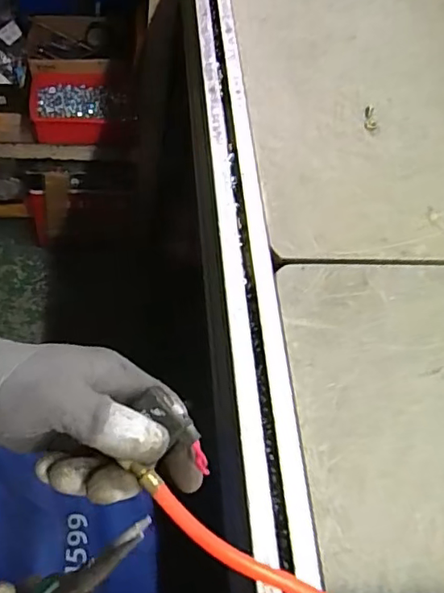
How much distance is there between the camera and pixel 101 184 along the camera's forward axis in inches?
39.35

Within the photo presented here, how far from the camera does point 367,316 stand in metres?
0.43

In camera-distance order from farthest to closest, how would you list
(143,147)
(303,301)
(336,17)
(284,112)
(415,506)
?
(143,147), (336,17), (284,112), (303,301), (415,506)

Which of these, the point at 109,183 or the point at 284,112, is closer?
the point at 284,112

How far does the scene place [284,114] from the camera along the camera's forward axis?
1.663 ft

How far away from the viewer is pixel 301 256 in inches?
17.37

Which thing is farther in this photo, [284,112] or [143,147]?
[143,147]

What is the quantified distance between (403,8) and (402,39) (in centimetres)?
5.1

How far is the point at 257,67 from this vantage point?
53.0 cm

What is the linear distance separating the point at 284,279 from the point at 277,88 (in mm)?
215

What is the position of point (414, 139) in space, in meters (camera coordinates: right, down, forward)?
(0.179, -0.151, 0.524)

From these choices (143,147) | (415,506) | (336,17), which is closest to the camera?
(415,506)

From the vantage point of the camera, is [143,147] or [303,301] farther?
[143,147]

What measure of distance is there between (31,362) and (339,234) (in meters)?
0.28

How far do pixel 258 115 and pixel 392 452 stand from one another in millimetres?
307

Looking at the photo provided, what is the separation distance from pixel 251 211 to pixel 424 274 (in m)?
0.15

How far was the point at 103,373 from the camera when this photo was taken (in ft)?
0.96

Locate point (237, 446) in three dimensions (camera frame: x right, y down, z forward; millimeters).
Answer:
(8, 99, 376)

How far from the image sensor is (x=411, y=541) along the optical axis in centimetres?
36.7

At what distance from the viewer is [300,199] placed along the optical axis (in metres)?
0.47

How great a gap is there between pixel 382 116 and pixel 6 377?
42.9 cm

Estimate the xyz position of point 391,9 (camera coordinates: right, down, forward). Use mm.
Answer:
(188, -328, 611)

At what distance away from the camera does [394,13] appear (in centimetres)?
61.1
